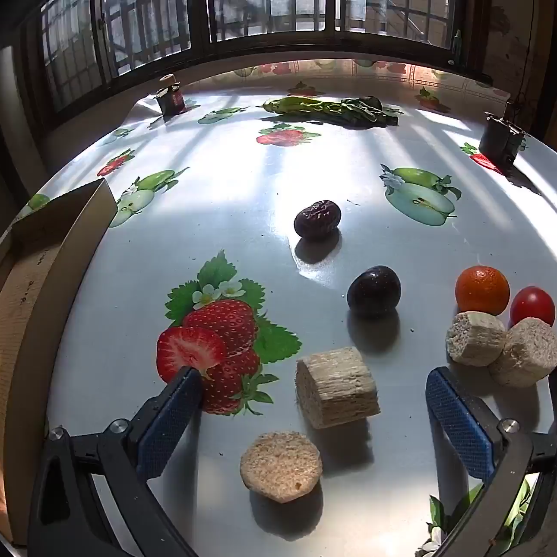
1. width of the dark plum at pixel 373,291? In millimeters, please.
26 mm
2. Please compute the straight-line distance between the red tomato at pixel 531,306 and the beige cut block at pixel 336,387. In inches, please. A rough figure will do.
4 in
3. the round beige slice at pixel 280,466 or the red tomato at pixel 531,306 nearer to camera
the round beige slice
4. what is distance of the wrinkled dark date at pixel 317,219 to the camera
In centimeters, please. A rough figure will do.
15 cm
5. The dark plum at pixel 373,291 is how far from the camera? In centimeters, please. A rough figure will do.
12 cm
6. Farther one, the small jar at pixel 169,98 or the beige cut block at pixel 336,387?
the small jar
